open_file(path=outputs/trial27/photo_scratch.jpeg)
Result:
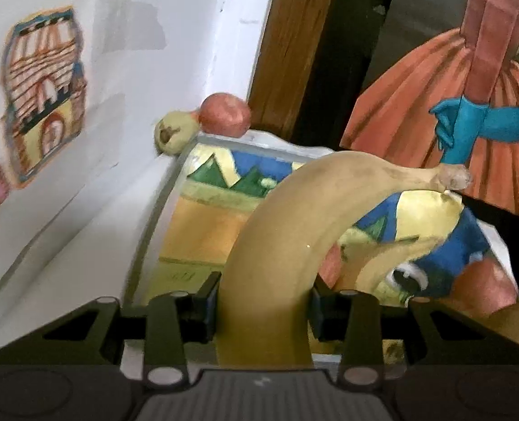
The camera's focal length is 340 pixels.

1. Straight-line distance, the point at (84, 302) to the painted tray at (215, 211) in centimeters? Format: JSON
{"result_cm": 15.5}
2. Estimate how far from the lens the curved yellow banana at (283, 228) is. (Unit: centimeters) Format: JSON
{"result_cm": 12.9}
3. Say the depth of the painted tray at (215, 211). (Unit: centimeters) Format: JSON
{"result_cm": 32.5}
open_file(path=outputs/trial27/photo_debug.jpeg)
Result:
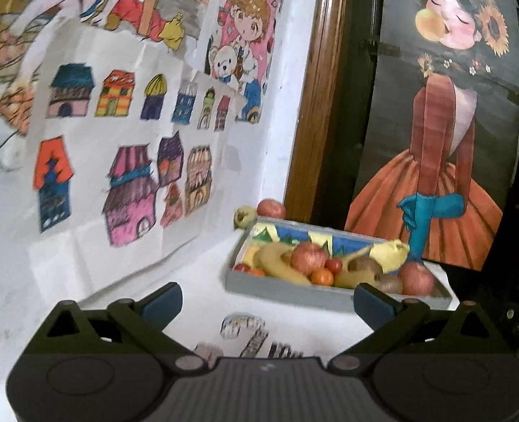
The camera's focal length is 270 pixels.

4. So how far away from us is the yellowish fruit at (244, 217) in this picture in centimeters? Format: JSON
{"result_cm": 57.4}
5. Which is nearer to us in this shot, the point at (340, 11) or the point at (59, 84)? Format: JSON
{"result": "point at (59, 84)"}
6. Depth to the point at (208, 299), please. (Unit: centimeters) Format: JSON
{"result_cm": 33.5}
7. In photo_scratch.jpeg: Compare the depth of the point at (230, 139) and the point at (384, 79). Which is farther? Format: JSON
{"result": "point at (384, 79)"}
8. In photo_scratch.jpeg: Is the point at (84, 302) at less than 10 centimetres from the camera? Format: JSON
{"result": false}
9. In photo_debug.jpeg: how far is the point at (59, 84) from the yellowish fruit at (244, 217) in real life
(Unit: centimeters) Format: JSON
{"result_cm": 45.5}
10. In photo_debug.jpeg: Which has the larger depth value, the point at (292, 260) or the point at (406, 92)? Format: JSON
{"result": "point at (406, 92)"}
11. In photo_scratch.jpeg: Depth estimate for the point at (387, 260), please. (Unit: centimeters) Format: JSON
{"result_cm": 26.4}
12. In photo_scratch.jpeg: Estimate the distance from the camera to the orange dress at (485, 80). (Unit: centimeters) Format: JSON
{"result_cm": 54.3}
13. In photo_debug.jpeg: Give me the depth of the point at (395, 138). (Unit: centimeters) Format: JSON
{"result_cm": 75.8}
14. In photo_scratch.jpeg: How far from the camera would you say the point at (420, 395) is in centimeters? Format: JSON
{"result_cm": 4.8}
